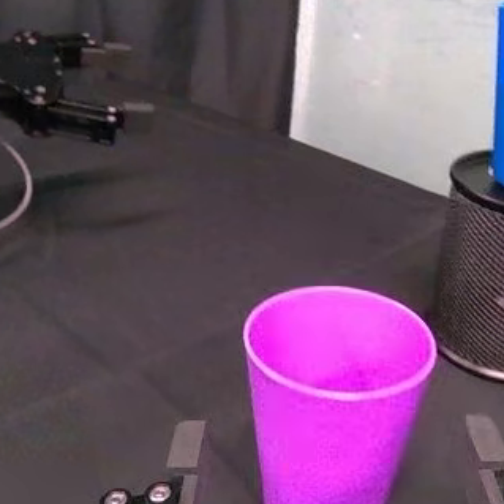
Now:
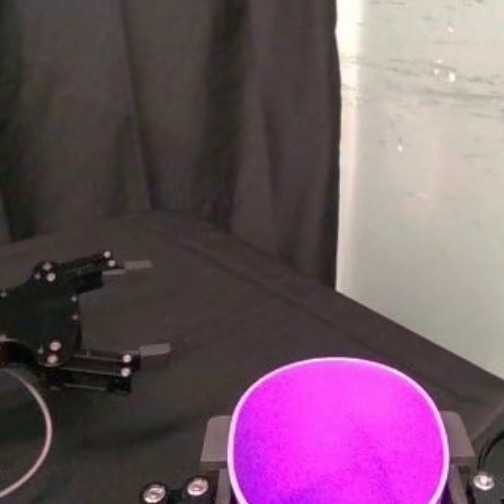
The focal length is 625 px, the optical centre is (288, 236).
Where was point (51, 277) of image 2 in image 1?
[32, 41]
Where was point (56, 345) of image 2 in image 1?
[41, 89]
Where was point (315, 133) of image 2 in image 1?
[274, 17]
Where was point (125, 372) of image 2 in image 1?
[111, 118]
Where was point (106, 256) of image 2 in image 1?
[85, 36]
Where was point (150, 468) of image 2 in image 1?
[126, 242]
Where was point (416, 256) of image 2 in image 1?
[365, 145]
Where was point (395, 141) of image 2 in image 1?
[352, 29]
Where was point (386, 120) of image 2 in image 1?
[344, 8]
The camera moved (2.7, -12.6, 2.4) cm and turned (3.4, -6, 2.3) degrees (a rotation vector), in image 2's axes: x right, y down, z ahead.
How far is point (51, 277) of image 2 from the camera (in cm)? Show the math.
Match in image 1: (32, 41)
Lens distortion: small
With the camera's turn undone = (32, 41) rotated by (-3.4, 6, -2.3) degrees = (102, 96)
Parallax in y = 96 - 277 = -181 px
Pixels from centre = 96 - 236 = -140 px
Depth = (focal length · move down - pixels from centre · move ahead) / parallax = (625 · (-12.6) - (-140) · 2.4) / (-181) = (-7875 - (-336)) / (-181) = -7539 / (-181) = 41.7 cm
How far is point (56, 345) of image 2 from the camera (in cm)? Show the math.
Match in image 1: (41, 89)
Lens distortion: small
With the camera's turn undone = (41, 89) rotated by (-3.4, 6, -2.3) degrees = (112, 140)
Parallax in y = 140 - 345 = -205 px
Pixels from centre = 140 - 236 = -96 px
Depth = (focal length · move down - pixels from centre · move ahead) / parallax = (625 · (-12.6) - (-96) · 2.4) / (-205) = (-7875 - (-230.4)) / (-205) = -7644.6 / (-205) = 37.3 cm
